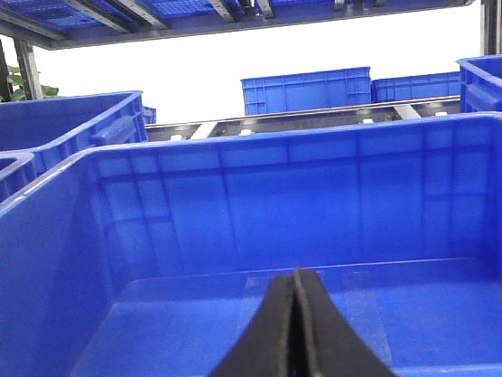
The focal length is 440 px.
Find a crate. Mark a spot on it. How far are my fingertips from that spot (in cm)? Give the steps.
Where the fingertips would meet: pixel (297, 307), depth ≈ 11.7 cm
Crate: pixel (344, 87), depth ≈ 147.4 cm
Forward = object depth − fingertip depth = 147.4 − 11.7 = 135.7 cm
Right of the fingertips ≈ 18.9 cm
Down from the fingertips ≈ -35.5 cm
Distance = √(forward² + right² + down²) = √(135.7² + 18.9² + (-35.5)²) = 141.5 cm
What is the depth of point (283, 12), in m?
2.041
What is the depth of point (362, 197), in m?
0.462
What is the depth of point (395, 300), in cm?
43.7
